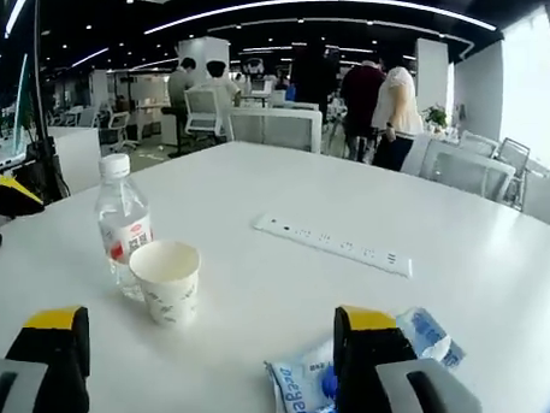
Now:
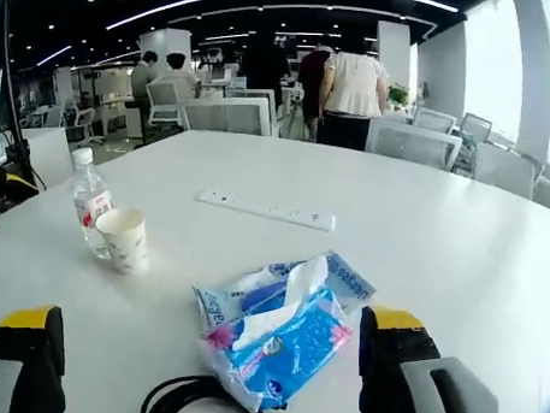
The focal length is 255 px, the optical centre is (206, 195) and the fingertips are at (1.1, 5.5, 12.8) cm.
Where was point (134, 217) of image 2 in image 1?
[184, 260]
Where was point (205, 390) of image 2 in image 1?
out of view
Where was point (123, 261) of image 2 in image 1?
[164, 314]
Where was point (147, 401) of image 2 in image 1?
out of view
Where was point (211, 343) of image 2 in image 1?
out of view
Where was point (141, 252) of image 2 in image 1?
[190, 303]
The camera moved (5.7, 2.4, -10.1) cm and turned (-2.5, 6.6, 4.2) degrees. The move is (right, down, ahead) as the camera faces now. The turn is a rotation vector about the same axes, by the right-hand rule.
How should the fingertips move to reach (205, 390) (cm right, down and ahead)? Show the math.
Same point in image 1: out of view, so can't triangulate
Estimated depth ≈ 19.6 cm
Right of the camera ≈ -0.1 cm
Down from the camera ≈ 19.1 cm
Offset = (right, down, depth) - fingertips = (-0.1, 19.1, 19.6) - (1.1, 5.5, 12.8) = (-1.2, 13.6, 6.8) cm
Between the fingers? no
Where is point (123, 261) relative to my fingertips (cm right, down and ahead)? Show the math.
Same point in image 1: (164, 314)
Lens distortion: too large to triangulate
Estimated depth ≈ 34.8 cm
Right of the camera ≈ -12.0 cm
Down from the camera ≈ 9.6 cm
Offset = (right, down, depth) - fingertips = (-12.0, 9.6, 34.8) - (1.1, 5.5, 12.8) = (-13.1, 4.1, 22.0) cm
Between the fingers? no
